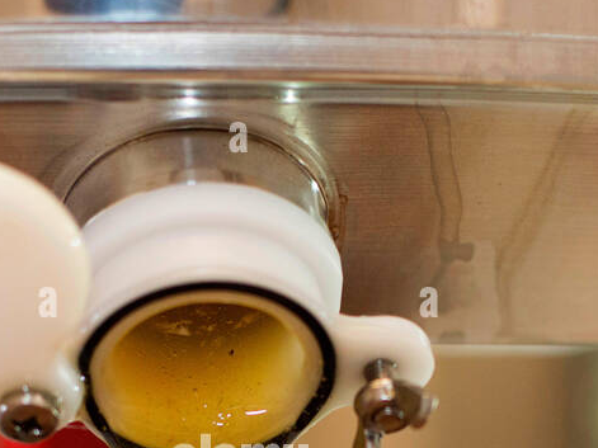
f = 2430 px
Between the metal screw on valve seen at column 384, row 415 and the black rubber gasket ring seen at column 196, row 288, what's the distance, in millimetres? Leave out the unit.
46
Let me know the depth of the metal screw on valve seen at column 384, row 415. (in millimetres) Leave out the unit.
467
